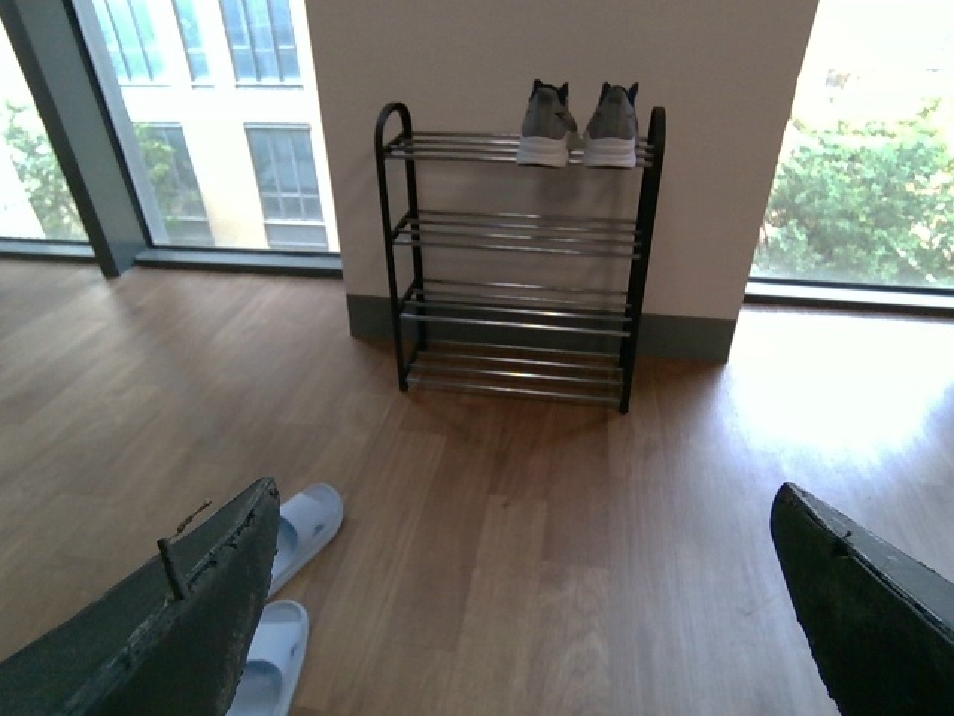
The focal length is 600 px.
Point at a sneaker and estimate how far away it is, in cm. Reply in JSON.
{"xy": [547, 130], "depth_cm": 96.1}
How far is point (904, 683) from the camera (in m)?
0.07
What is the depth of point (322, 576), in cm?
82.5
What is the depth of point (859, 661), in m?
0.08
